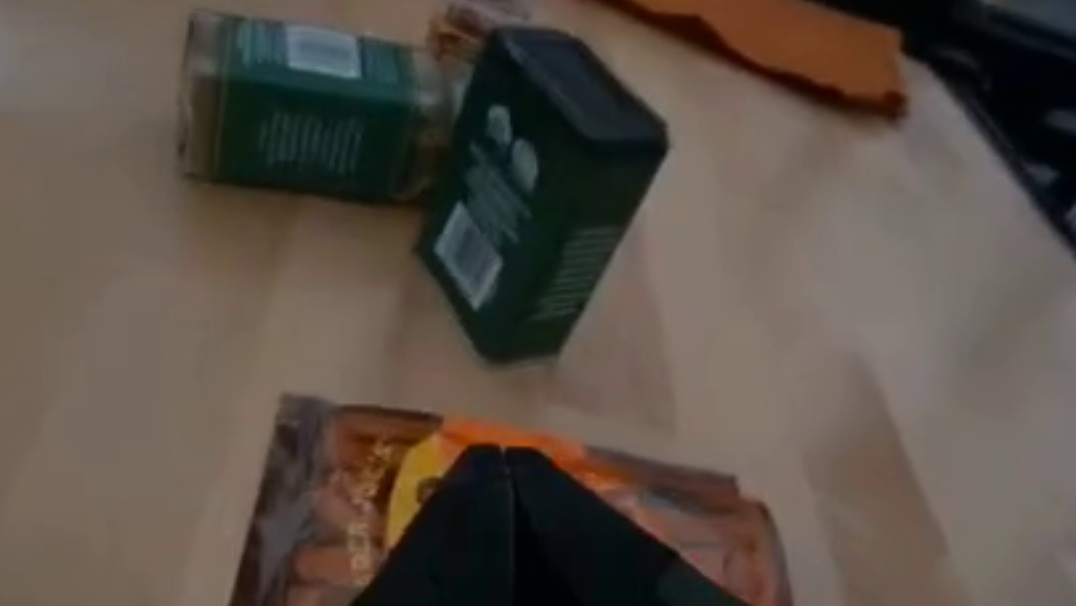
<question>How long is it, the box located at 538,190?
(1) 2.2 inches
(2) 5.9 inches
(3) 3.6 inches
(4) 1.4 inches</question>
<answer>3</answer>
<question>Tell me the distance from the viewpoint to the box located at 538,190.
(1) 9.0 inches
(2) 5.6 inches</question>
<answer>1</answer>
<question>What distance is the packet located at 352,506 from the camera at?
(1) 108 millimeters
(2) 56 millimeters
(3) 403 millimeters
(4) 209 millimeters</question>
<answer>4</answer>
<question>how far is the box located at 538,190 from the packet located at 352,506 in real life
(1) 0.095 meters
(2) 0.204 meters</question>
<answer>1</answer>
